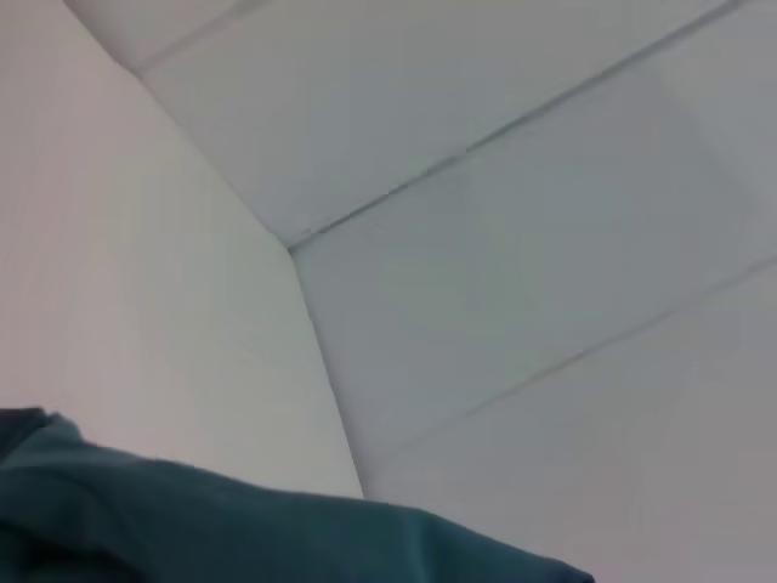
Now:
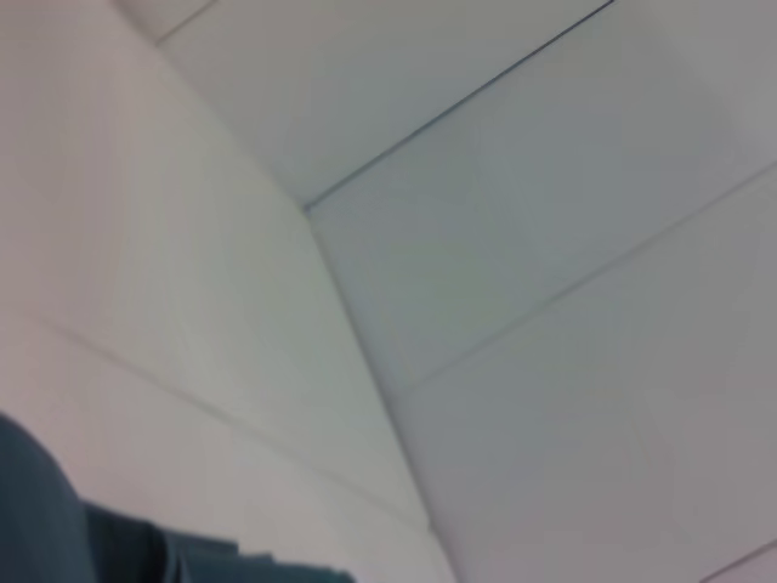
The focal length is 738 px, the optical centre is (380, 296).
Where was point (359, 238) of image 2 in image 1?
[347, 289]
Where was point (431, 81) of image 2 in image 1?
[436, 127]
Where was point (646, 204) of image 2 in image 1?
[660, 279]
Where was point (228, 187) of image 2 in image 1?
[200, 230]
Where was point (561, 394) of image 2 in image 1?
[554, 485]
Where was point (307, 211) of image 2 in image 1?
[291, 253]
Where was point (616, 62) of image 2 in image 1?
[636, 121]
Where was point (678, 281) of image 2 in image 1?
[691, 368]
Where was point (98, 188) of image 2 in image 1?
[19, 238]
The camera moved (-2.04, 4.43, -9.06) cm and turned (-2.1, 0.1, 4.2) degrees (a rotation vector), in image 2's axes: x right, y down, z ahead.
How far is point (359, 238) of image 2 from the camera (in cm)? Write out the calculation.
Match in image 1: (347, 289)
Lens distortion: small
With the camera's turn undone = (347, 289) rotated by (2.1, -0.1, -4.2) degrees = (344, 264)
Parallax in y = 264 - 238 = 26 px
Pixels from centre = 264 - 296 = -32 px
Depth = (focal length * move down - pixels from centre * move ahead) / parallax = (738 * 4.43 - (-32) * (-9.06)) / 26 = (3269.34 - 289.92) / 26 = 2979.42 / 26 = 114.6 cm
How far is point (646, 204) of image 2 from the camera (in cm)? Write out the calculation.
Match in image 1: (660, 279)
Lens distortion: small
With the camera's turn undone = (660, 279) rotated by (2.1, -0.1, -4.2) degrees = (656, 231)
Parallax in y = 231 - 204 = 27 px
Pixels from centre = 231 - 296 = -65 px
Depth = (focal length * move down - pixels from centre * move ahead) / parallax = (738 * 4.43 - (-65) * (-9.06)) / 27 = (3269.34 - 588.9) / 27 = 2680.44 / 27 = 99.3 cm
